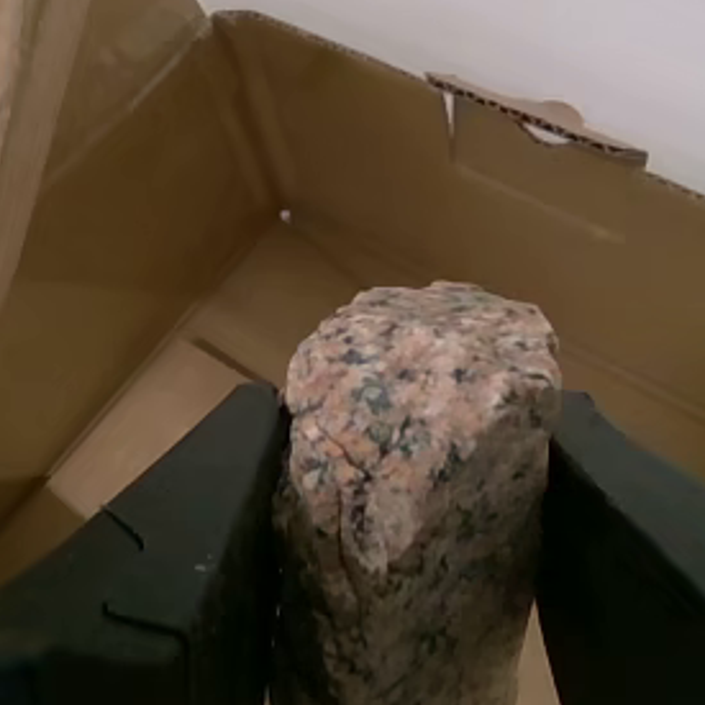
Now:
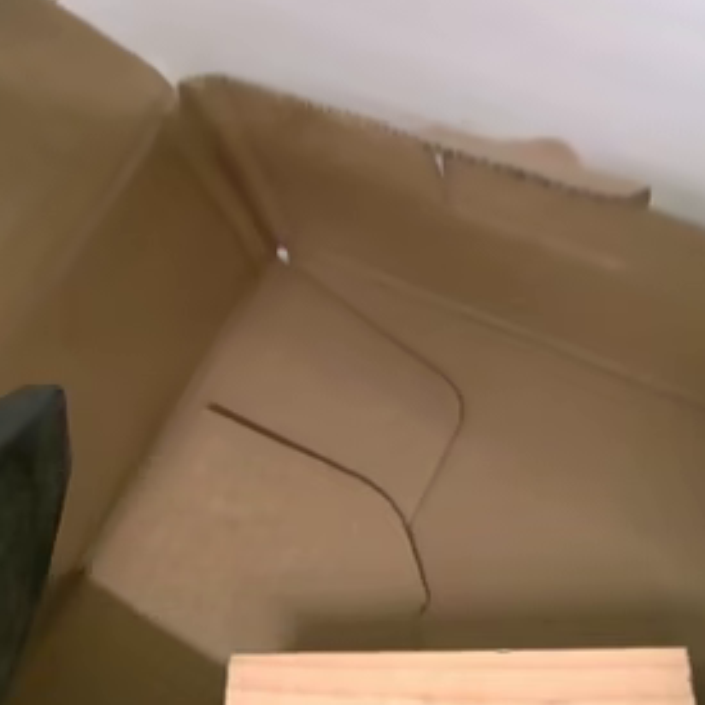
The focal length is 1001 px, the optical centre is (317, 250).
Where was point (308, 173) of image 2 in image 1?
[323, 121]
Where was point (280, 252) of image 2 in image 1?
[283, 213]
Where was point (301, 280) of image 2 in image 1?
[299, 240]
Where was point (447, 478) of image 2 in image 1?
hidden
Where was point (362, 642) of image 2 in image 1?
hidden
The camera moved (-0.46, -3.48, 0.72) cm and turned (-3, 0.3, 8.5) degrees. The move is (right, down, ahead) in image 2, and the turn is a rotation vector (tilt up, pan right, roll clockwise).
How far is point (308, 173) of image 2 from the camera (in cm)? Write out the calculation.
Match in image 1: (323, 121)
Lens distortion: small
Without the rotation = (323, 121) rotated by (3, -0.3, -8.5) degrees = (295, 68)
Shift in y = 68 - 173 = -105 px
Pixels from centre = 68 - 250 = -182 px
Depth = (focal length × move down - pixels from centre × move ahead) / shift = (1001 × (-3.48) - (-182) × 0.72) / (-105) = (-3483.48 - (-131.04)) / (-105) = -3352.44 / (-105) = 31.9 cm
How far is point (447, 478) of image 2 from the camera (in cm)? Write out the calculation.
Match in image 1: hidden, so can't triangulate
Depth ≈ 32.5 cm
